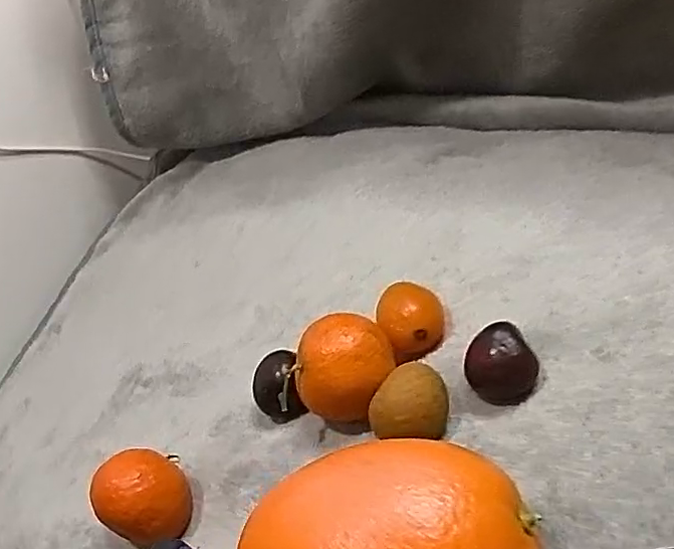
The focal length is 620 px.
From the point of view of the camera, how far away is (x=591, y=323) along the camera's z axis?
0.613 ft

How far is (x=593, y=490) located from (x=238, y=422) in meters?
0.144

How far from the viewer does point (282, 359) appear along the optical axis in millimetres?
229

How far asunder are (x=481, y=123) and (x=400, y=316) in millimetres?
138

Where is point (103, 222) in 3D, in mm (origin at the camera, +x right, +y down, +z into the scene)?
(-190, -47, 481)

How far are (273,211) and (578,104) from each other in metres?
0.169

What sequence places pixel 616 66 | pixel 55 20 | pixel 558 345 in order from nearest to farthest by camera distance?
pixel 558 345 → pixel 616 66 → pixel 55 20

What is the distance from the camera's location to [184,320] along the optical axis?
1.039ft

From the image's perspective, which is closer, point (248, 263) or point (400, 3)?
point (400, 3)

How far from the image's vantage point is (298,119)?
373 millimetres

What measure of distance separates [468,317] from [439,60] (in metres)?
0.156

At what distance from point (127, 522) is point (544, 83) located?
26.5 centimetres

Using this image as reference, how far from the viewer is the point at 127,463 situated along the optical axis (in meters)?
0.217

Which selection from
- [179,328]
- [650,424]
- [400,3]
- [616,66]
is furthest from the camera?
[179,328]

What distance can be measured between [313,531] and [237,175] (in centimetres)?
31.2

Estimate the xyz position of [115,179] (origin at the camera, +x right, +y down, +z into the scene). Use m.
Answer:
(-0.182, -0.082, 0.485)

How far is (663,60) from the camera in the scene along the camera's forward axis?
227 mm

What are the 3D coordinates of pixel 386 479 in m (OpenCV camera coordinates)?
(0.010, 0.043, 0.124)

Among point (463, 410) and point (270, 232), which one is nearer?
point (463, 410)

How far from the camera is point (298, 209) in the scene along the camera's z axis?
1.082ft

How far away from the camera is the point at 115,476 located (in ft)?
0.697

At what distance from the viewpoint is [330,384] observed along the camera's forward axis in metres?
0.197

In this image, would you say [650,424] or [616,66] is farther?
[616,66]
